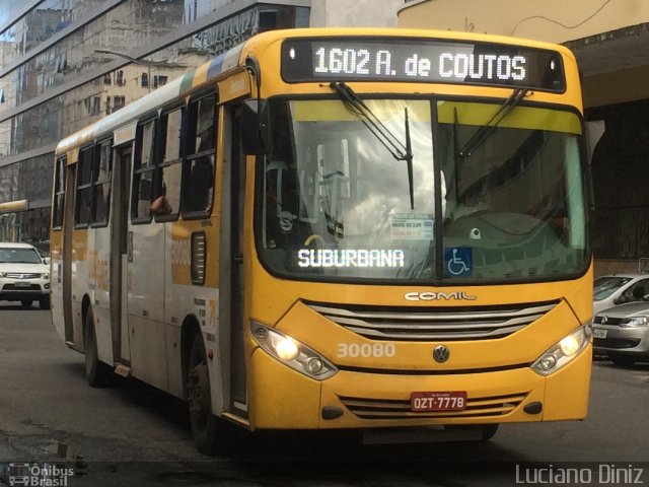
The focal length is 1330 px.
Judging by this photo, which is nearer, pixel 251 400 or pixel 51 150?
pixel 251 400

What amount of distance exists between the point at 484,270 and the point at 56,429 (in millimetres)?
4289

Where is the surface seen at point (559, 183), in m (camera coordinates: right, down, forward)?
(1.60, -0.41, 9.05)

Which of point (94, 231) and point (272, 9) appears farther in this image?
point (272, 9)

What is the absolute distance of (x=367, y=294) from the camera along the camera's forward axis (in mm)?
8406

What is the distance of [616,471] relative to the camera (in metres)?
9.19

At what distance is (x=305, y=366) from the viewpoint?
27.3ft

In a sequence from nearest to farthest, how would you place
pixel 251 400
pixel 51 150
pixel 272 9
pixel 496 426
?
pixel 251 400
pixel 496 426
pixel 272 9
pixel 51 150

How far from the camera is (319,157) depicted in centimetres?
859

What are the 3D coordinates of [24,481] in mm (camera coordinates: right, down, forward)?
(-1905, 1511, 8461)

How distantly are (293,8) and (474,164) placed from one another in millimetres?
41831

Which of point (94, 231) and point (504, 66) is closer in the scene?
point (504, 66)

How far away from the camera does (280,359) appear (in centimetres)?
835

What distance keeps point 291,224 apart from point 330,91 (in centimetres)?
91

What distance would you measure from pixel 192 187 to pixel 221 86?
936 millimetres

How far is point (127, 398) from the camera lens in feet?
45.1

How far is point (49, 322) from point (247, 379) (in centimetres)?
2016

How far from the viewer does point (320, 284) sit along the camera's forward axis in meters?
8.42

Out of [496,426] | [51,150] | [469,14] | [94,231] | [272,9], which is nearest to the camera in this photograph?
[496,426]

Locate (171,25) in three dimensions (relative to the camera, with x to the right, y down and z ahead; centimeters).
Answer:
(-654, -932, 5703)

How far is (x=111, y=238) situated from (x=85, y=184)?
211 cm

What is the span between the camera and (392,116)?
8.71m

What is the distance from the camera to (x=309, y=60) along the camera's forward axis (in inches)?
346
